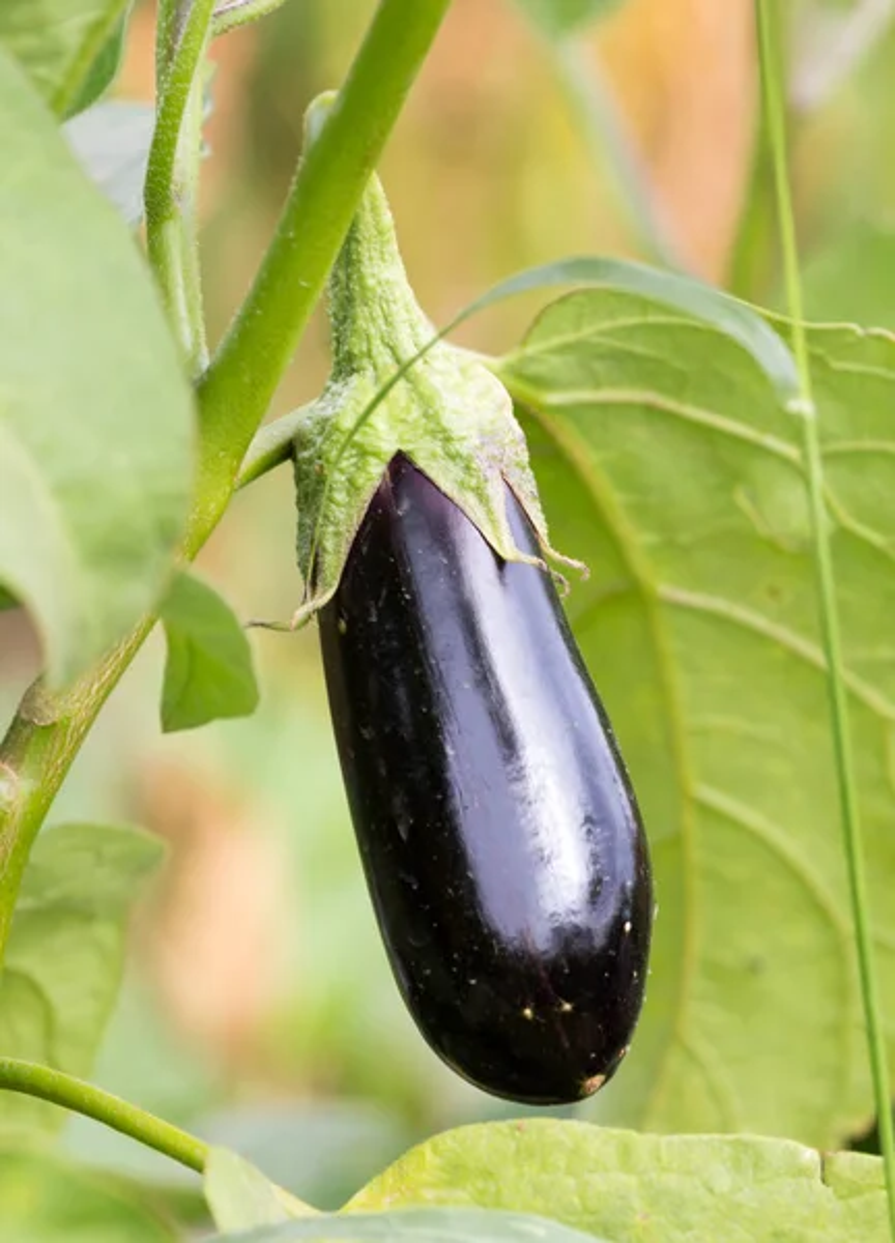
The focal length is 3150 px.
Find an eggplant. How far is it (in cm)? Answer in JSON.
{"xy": [487, 798], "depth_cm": 74.8}
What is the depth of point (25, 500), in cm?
59.4
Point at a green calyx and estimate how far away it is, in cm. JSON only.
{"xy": [400, 415], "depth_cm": 79.0}
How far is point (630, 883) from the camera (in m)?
0.766
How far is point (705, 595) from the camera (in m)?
0.964
